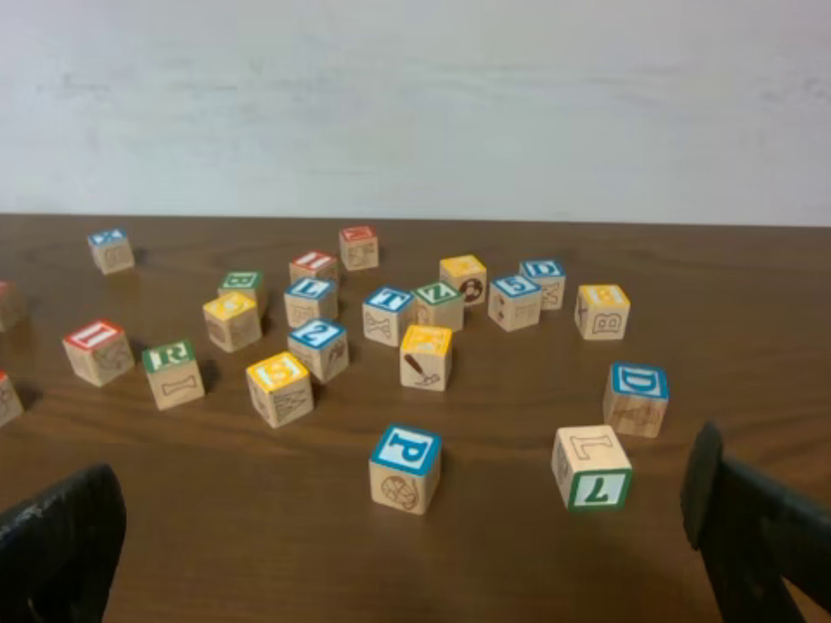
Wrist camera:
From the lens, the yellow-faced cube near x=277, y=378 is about 34.3 cm away.
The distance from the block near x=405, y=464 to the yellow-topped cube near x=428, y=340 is 10.7 cm.
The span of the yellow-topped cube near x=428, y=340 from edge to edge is 3.3 cm.
